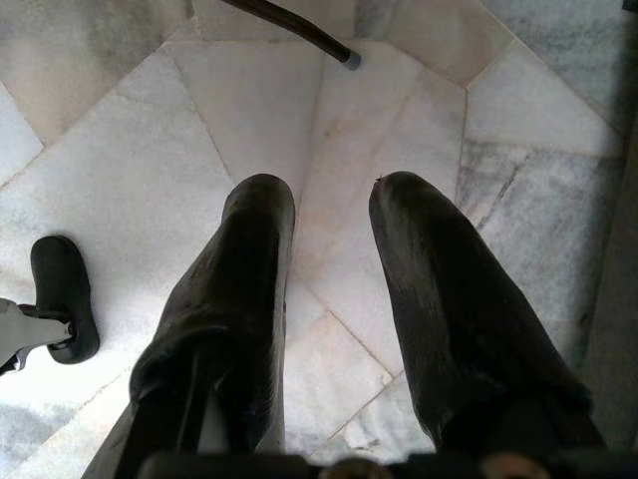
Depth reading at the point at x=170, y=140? About 61.3 centimeters from the camera.
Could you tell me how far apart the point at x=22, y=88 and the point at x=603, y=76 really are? About 93.0 centimeters.
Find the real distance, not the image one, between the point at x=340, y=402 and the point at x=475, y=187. Roughly 42.4 centimeters.
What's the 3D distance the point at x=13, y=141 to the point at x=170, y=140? 23.0 centimeters or so.
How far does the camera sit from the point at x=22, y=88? I'd estimate 59.3 centimeters.
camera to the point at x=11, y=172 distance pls The point at x=11, y=172 sits about 59.8 centimeters away.
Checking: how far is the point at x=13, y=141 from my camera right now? 59.6 centimeters, roughly.
